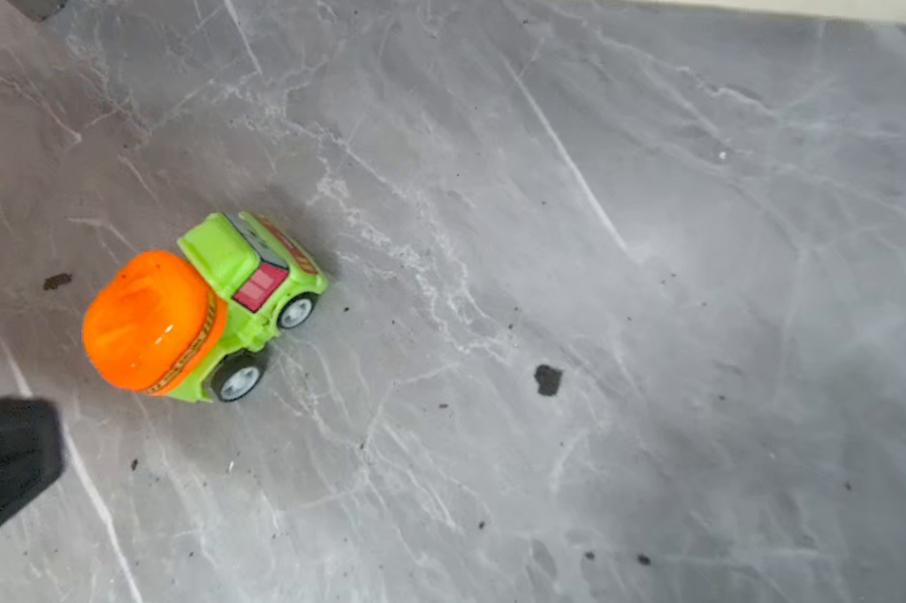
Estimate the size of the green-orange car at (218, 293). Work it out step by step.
Actual size ≈ 5.0 cm
Edges: (132, 390), (278, 227)
Size in the image = √((278 - 132)² + (390 - 227)²) = 219 px
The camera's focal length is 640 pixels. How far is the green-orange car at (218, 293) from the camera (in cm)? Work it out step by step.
Depth = focal length × actual size / size in the image = 640 × 5.0 / 219 = 14.6 cm
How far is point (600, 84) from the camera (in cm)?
16.8
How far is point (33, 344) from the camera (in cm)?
20.0
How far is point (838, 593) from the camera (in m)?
0.124
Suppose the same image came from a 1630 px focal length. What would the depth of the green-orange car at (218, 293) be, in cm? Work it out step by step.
Depth = focal length × actual size / size in the image = 1630 × 5.0 / 219 = 37.2 cm
